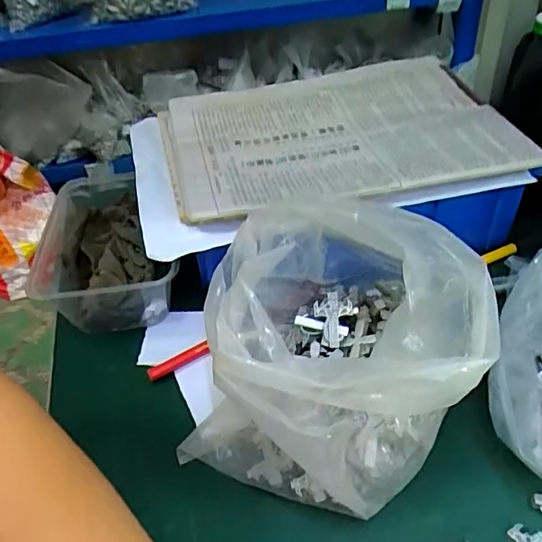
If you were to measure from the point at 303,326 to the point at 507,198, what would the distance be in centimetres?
21.2

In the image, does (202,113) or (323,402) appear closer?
(323,402)

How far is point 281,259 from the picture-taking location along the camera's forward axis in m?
0.308

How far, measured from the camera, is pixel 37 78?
223.4 cm

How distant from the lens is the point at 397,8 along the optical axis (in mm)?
1643

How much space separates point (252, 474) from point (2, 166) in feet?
6.785

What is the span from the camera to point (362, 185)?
15.32 inches

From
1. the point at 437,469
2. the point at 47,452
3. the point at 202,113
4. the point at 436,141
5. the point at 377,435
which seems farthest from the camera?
the point at 202,113

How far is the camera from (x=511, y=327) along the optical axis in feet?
1.034

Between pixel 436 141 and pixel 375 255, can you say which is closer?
pixel 375 255

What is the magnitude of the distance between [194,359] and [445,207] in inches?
8.85

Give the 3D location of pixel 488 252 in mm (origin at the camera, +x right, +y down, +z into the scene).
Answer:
(189, -17, 459)

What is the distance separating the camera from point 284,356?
28.4cm

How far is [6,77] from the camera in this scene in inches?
96.72

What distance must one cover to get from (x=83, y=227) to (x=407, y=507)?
0.343 metres

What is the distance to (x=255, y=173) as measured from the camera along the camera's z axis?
41.8 centimetres

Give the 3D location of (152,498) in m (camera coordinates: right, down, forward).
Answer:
(-0.072, 0.138, 0.320)

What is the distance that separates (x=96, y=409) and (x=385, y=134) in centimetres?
31.2

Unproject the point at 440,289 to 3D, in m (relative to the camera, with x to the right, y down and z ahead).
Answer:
(0.084, 0.009, 0.259)

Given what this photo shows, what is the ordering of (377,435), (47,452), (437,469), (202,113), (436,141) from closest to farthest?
1. (47,452)
2. (377,435)
3. (437,469)
4. (436,141)
5. (202,113)

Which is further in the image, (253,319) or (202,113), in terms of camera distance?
(202,113)

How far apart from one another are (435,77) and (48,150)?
2330mm

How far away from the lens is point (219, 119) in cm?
47.7
